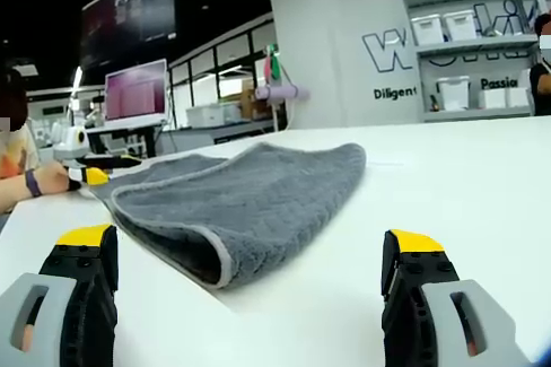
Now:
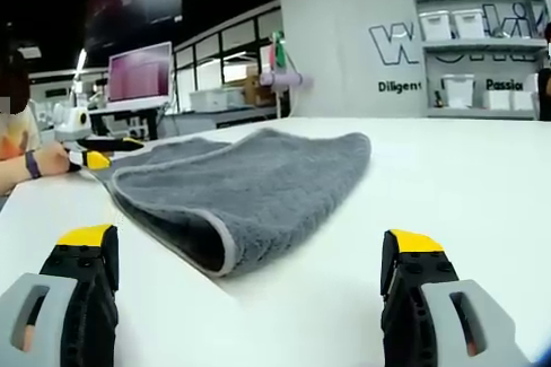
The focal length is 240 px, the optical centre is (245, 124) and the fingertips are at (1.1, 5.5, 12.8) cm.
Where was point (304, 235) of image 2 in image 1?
[298, 247]
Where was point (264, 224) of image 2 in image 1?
[259, 237]
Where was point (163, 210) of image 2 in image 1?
[161, 227]
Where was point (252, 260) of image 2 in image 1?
[248, 273]
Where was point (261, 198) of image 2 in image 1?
[257, 212]
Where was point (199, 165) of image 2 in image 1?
[196, 182]
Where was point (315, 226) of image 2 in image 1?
[310, 238]
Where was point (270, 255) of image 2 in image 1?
[266, 268]
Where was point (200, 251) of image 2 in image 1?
[198, 265]
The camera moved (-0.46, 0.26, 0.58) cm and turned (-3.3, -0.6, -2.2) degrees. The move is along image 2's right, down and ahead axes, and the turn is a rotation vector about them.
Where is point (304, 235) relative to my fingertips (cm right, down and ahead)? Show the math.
Match in image 1: (298, 247)
Lens distortion: too large to triangulate
Depth ≈ 16.6 cm
Right of the camera ≈ 4.5 cm
Down from the camera ≈ 8.5 cm
Offset = (right, down, depth) − fingertips = (4.5, 8.5, 16.6) − (1.1, 5.5, 12.8) = (3.4, 3.0, 3.8) cm
Would closing now pinch that exact spot? no
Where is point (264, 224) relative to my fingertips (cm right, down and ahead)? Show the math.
Match in image 1: (259, 237)
Lens distortion: small
Without the rotation = (259, 237) rotated by (3.3, 0.6, 2.2) degrees = (257, 221)
Shift in x = 257 − 264 = -7 px, too small to triangulate
Depth ≈ 16.9 cm
Right of the camera ≈ 1.4 cm
Down from the camera ≈ 7.5 cm
Offset = (right, down, depth) − fingertips = (1.4, 7.5, 16.9) − (1.1, 5.5, 12.8) = (0.3, 2.0, 4.1) cm
Would closing now pinch that exact spot? no
